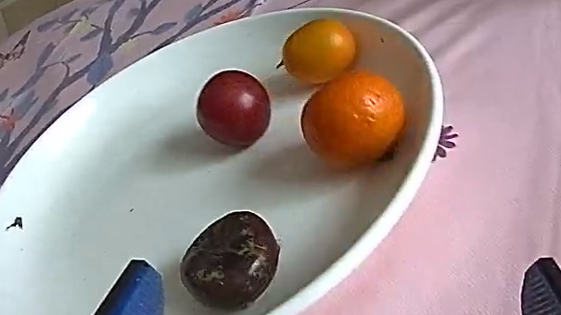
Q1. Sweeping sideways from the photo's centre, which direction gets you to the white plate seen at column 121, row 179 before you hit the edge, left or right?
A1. left

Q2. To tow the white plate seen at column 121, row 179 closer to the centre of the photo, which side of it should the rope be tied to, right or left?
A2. right

